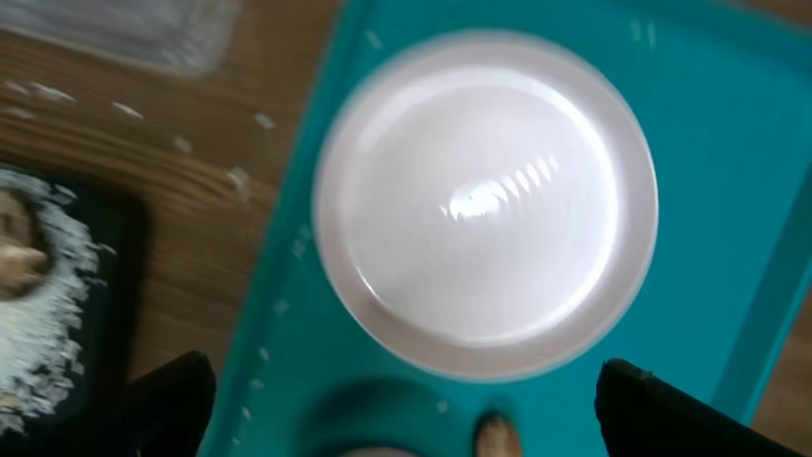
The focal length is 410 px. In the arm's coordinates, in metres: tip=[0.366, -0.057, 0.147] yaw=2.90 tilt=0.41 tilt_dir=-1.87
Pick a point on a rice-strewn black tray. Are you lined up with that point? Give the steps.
Rice-strewn black tray: pixel (99, 207)
Going straight down, the gripper lands at: (399, 273)
Offset right in the image ≈ -0.178 m
Offset up in the image ≈ 0.038 m
Image right, in the arm's axes = (cos(yaw), sin(yaw)) = (cos(2.90), sin(2.90)) = (-0.971, 0.239)
Image up, in the arm's axes = (-sin(yaw), cos(yaw)) = (-0.239, -0.971)
Move = offset right * image right + offset up * image up = -0.178 * (-0.971, 0.239) + 0.038 * (-0.239, -0.971) = (0.164, -0.079) m
New position = tip + move = (0.366, -0.057) + (0.164, -0.079) = (0.530, -0.136) m
Length of the move = sqrt(0.164^2 + (-0.079)^2) = 0.182 m
Lined up (within 0.02 m)? 0.182 >= 0.02, so no
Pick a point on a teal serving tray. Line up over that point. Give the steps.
Teal serving tray: pixel (706, 65)
Going straight down, the gripper lands at: (399, 273)
Offset right in the image ≈ 0.183 m
Offset up in the image ≈ 0.125 m
Image right, in the arm's axes = (cos(yaw), sin(yaw)) = (cos(2.90), sin(2.90)) = (-0.971, 0.239)
Image up, in the arm's axes = (-sin(yaw), cos(yaw)) = (-0.239, -0.971)
Move = offset right * image right + offset up * image up = 0.183 * (-0.971, 0.239) + 0.125 * (-0.239, -0.971) = (-0.208, -0.078) m
New position = tip + move = (0.366, -0.057) + (-0.208, -0.078) = (0.158, -0.135) m
Length of the move = sqrt((-0.208)^2 + (-0.078)^2) = 0.222 m
Lined up before moving (within 0.02 m)? 0.222 >= 0.02, so no
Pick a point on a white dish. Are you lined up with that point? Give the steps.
White dish: pixel (486, 202)
Going straight down, the gripper lands at: (399, 273)
Offset right in the image ≈ 0.051 m
Offset up in the image ≈ 0.043 m
Image right, in the arm's axes = (cos(yaw), sin(yaw)) = (cos(2.90), sin(2.90)) = (-0.971, 0.239)
Image up, in the arm's axes = (-sin(yaw), cos(yaw)) = (-0.239, -0.971)
Move = offset right * image right + offset up * image up = 0.051 * (-0.971, 0.239) + 0.043 * (-0.239, -0.971) = (-0.060, -0.030) m
New position = tip + move = (0.366, -0.057) + (-0.060, -0.030) = (0.306, -0.087) m
Length of the move = sqrt((-0.060)^2 + (-0.030)^2) = 0.067 m
Lined up (within 0.02 m)? 0.067 >= 0.02, so no
